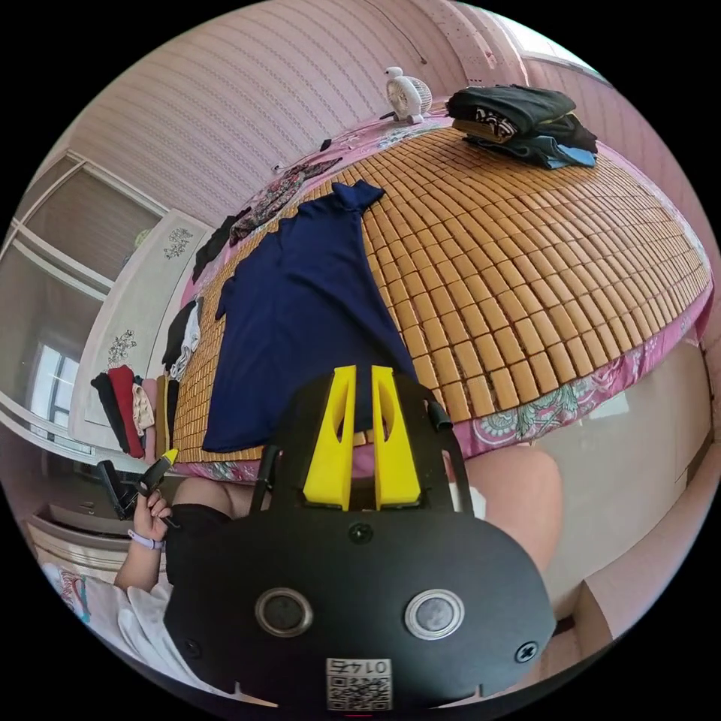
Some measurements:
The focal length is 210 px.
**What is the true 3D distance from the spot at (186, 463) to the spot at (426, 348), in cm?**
65.6

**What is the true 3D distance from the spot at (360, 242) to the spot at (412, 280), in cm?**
13.3

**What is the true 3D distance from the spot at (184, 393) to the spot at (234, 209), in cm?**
158.9

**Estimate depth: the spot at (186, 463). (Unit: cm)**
42.8

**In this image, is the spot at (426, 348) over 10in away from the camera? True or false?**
False

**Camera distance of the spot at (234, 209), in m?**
1.229

